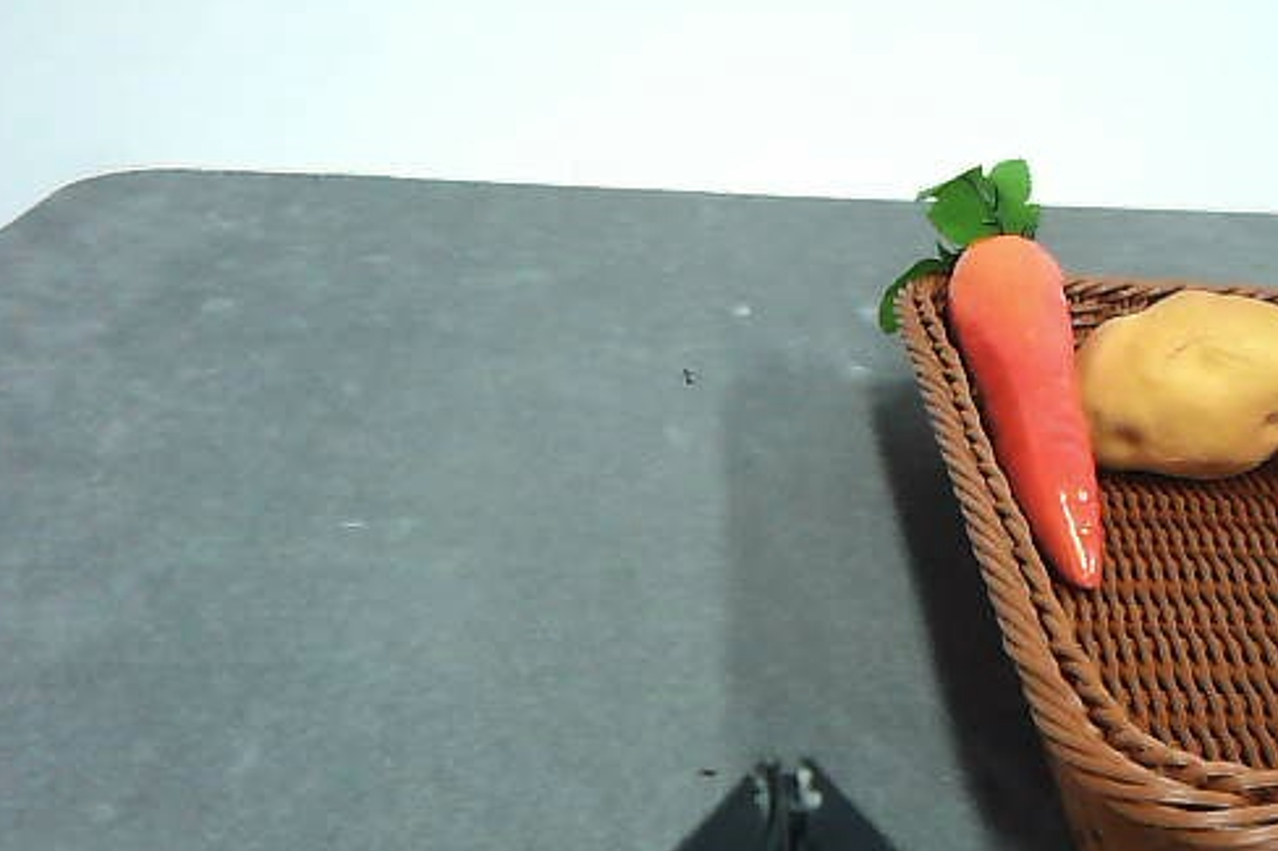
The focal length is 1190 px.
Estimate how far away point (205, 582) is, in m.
0.35
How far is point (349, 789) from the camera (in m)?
0.28
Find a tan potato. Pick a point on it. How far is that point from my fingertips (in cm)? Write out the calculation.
Where the fingertips would meet: pixel (786, 799), depth ≈ 13.3 cm
Tan potato: pixel (1205, 380), depth ≈ 39.6 cm
Ahead = object depth - fingertip depth = 39.6 - 13.3 = 26.3 cm
Right of the fingertips ≈ 13.9 cm
Down from the fingertips ≈ -8.6 cm
Straight-line distance = sqrt(ahead^2 + right^2 + down^2) = sqrt(26.3^2 + 13.9^2 + (-8.6)^2) = 31.0 cm
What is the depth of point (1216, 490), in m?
0.43
